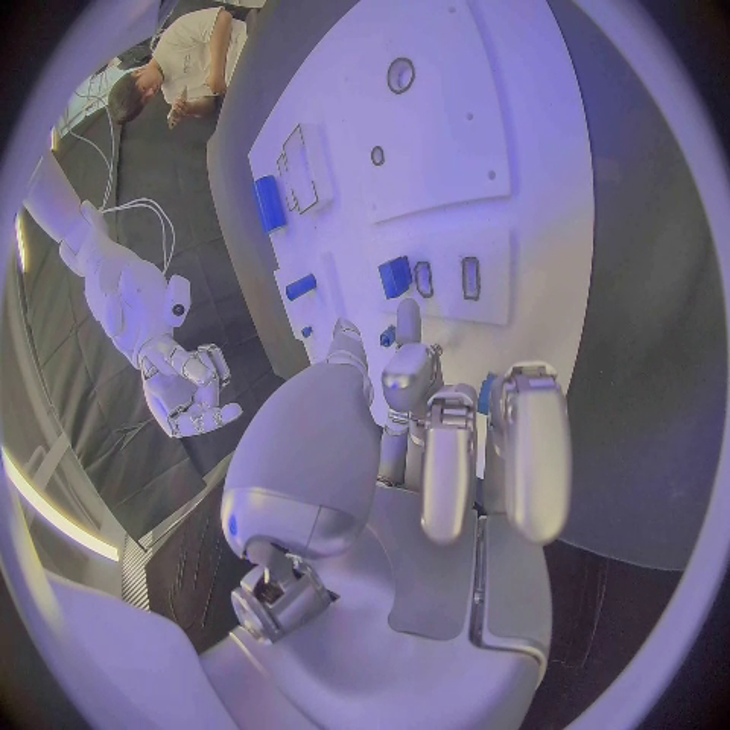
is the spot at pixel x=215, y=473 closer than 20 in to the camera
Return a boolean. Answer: false
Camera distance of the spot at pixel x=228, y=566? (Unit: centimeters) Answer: 57.4 cm
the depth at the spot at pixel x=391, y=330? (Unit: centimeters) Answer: 20.2 cm
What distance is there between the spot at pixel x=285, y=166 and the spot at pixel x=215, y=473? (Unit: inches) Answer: 53.8 in
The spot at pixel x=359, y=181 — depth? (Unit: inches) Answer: 5.9 in
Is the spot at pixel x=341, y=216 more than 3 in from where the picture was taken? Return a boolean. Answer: true
